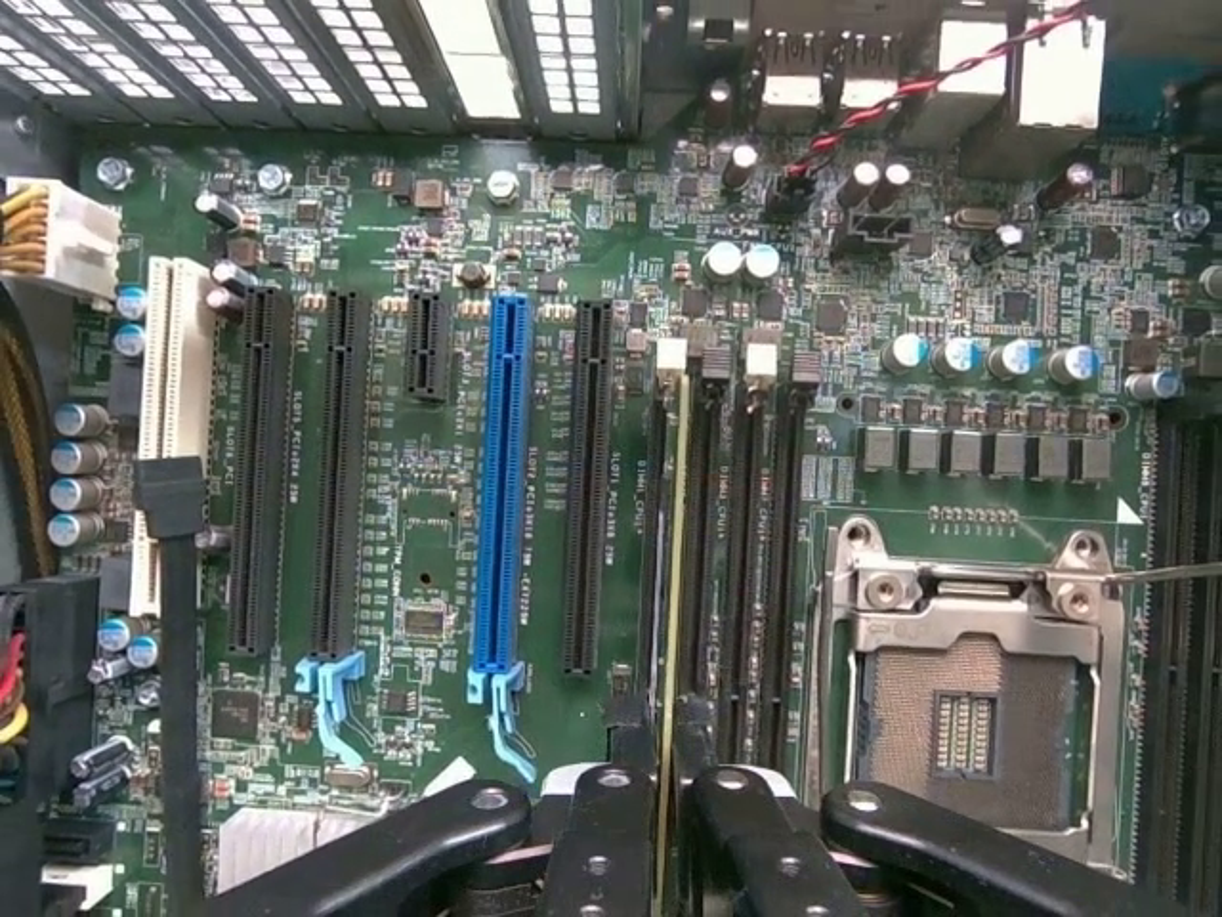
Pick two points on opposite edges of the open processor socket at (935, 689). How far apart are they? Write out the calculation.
True size ≈ 7.3 cm
Endpoints: (822, 683), (1120, 699)
Size in the image = √((1120 − 822)² + (699 − 683)²) = 298 px
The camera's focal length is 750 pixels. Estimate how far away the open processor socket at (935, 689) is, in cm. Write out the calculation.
Distance from the camera = focal length × true size / size in the image = 750 × 7.3 / 298 = 18.4 cm
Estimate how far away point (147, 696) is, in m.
0.189
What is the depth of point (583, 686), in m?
0.188
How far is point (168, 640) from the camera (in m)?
0.176
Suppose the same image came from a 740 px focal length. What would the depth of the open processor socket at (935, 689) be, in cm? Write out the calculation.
Distance from the camera = focal length × true size / size in the image = 740 × 7.3 / 298 = 18.1 cm
